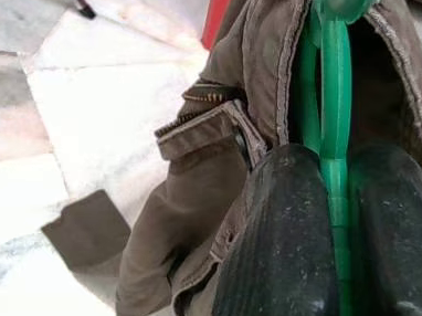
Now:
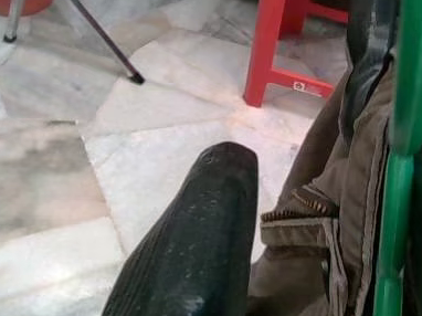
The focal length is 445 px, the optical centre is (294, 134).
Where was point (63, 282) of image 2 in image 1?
[0, 218]
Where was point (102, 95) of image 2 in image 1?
[47, 27]
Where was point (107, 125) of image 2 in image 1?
[53, 59]
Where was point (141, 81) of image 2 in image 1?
[92, 15]
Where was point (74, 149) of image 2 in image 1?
[15, 82]
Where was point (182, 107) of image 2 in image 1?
[136, 46]
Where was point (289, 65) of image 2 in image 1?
hidden
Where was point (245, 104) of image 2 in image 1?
[203, 47]
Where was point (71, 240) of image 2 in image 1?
[10, 176]
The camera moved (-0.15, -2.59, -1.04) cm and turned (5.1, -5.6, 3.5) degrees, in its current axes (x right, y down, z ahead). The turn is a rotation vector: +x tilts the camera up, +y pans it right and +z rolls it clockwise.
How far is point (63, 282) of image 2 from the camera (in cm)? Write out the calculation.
In image 1: (0, 218)
Lens distortion: small
Corrected for the turn = (0, 218) rotated by (-5.1, 5.6, -3.5) degrees = (60, 270)
Disparity in y = 270 − 282 = -12 px
Pixels from centre = 270 − 134 = 136 px
Depth = (focal length × move down − pixels from centre × move ahead) ÷ disparity = (445 × (-2.59) − 136 × (-1.04)) ÷ (-12) = (-1152.55 − (-141.44)) ÷ (-12) = -1011.11 ÷ (-12) = 84.3 cm
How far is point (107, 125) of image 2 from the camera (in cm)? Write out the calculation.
In image 1: (53, 59)
Lens distortion: small
Corrected for the turn = (53, 59) rotated by (-5.1, 5.6, -3.5) degrees = (106, 114)
Disparity in y = 114 − 125 = -11 px
Pixels from centre = 114 − 134 = -20 px
Depth = (focal length × move down − pixels from centre × move ahead) ÷ disparity = (445 × (-2.59) − (-20) × (-1.04)) ÷ (-11) = (-1152.55 − 20.8) ÷ (-11) = -1173.35 ÷ (-11) = 106.7 cm
